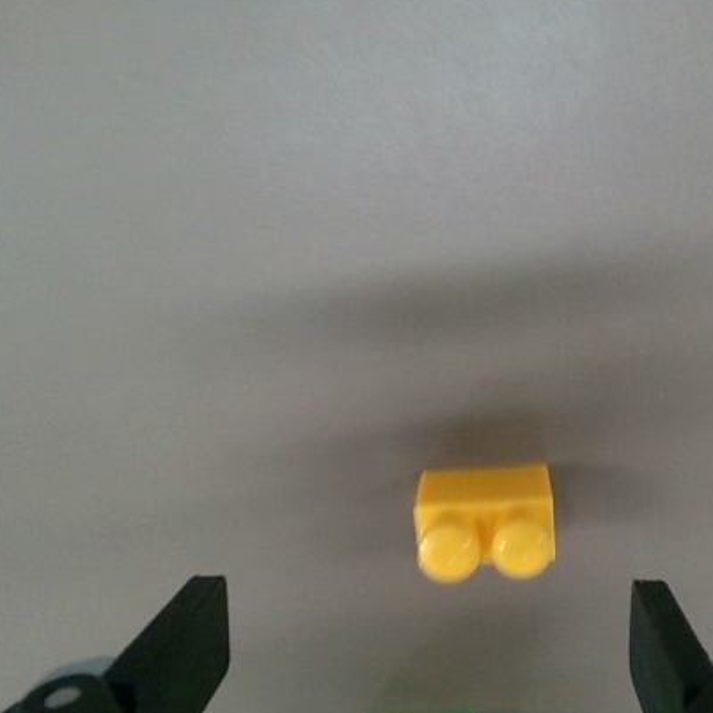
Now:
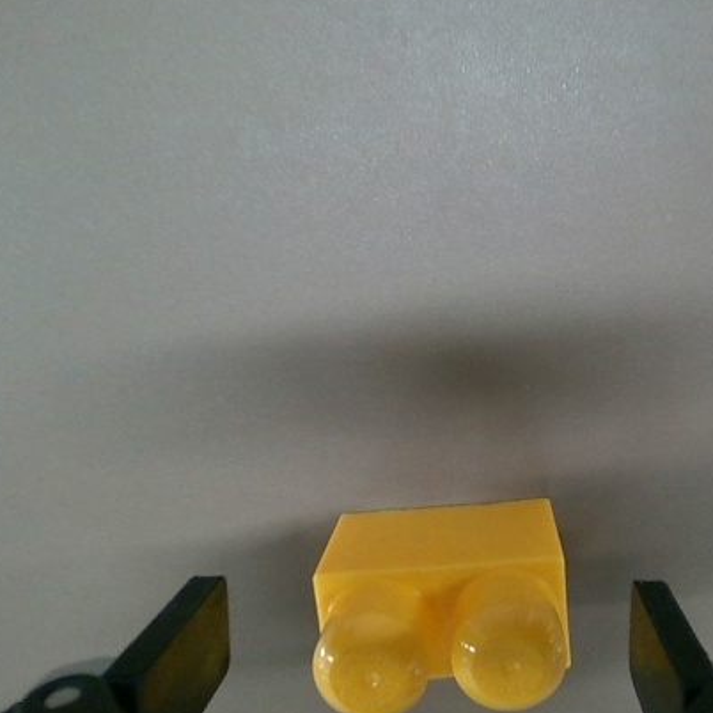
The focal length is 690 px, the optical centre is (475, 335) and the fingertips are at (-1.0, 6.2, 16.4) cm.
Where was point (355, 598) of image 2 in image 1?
[438, 517]
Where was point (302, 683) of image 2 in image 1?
[398, 570]
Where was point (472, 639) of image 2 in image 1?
[502, 541]
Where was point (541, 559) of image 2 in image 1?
[539, 501]
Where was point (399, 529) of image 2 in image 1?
[458, 481]
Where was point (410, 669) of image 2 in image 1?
[470, 555]
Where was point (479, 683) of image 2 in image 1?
[506, 563]
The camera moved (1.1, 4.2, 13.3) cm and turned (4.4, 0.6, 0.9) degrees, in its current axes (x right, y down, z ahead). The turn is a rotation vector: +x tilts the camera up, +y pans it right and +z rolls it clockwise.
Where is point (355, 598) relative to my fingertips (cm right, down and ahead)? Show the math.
Same point in image 1: (438, 517)
Lens distortion: small
With the camera's turn undone = (438, 517) rotated by (-4.4, -0.6, -0.9) degrees = (433, 576)
Shift in x = 433 - 355 = 78 px
Pixels from centre = 433 - 475 = -42 px
Depth = (focal length · move right - pixels from centre · move ahead) / shift = (690 · 1.1 - (-42) · 13.3) / 78 = (759 - (-558.6)) / 78 = 1317.6 / 78 = 16.9 cm
Right of the camera = (x - centre x) · depth / focal length = (355 - 475) · 16.9 / 690 = -2.9 cm
Down from the camera = (y - centre y) · depth / focal length = (598 - 335) · 16.9 / 690 = 6.4 cm
From the fingertips = (right, down, depth) - fingertips = (-2.9, 6.4, 16.9) - (-1.0, 6.2, 16.4) = (-1.9, 0.2, 0.5) cm
Between the fingers? yes
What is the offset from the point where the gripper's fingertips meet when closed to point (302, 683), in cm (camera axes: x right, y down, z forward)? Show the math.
Same point in image 1: (398, 570)
Lens distortion: small
With the camera's turn undone = (398, 570) rotated by (-4.4, -0.6, -0.9) degrees = (392, 632)
Shift in x = 392 - 302 = 90 px
Pixels from centre = 392 - 475 = -83 px
Depth = (focal length · move right - pixels from centre · move ahead) / shift = (690 · 1.1 - (-83) · 13.3) / 90 = (759 - (-1103.9)) / 90 = 1862.9 / 90 = 20.7 cm
Right of the camera = (x - centre x) · depth / focal length = (302 - 475) · 20.7 / 690 = -5.2 cm
Down from the camera = (y - centre y) · depth / focal length = (683 - 335) · 20.7 / 690 = 10.4 cm
From the fingertips = (right, down, depth) - fingertips = (-5.2, 10.4, 20.7) - (-1.0, 6.2, 16.4) = (-4.2, 4.2, 4.3) cm
Between the fingers? no
